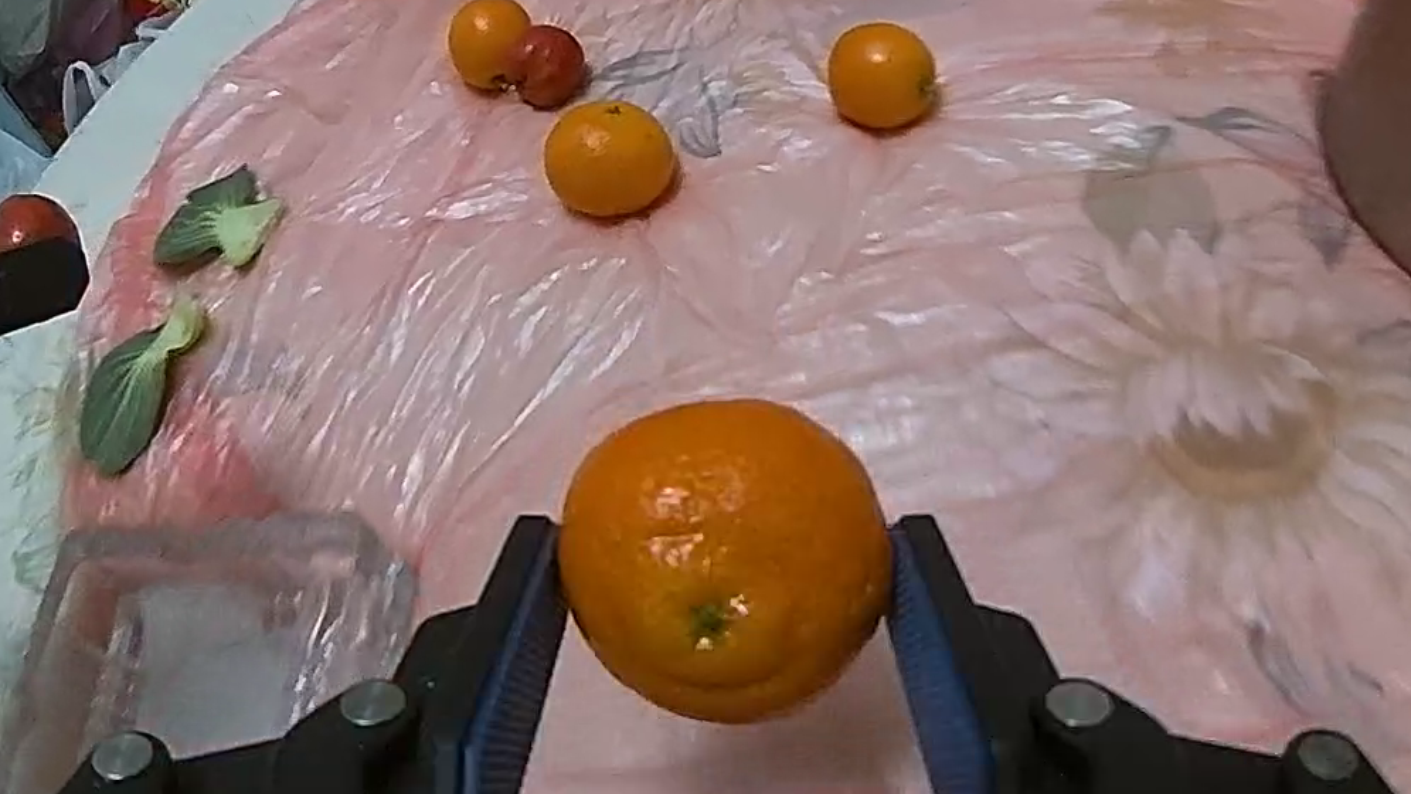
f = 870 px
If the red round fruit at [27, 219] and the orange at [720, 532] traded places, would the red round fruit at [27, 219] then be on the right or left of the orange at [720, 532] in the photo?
Right.
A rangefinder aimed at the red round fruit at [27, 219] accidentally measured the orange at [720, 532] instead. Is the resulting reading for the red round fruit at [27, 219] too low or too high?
Too low.
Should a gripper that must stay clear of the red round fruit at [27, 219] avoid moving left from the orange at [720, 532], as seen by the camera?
Yes.
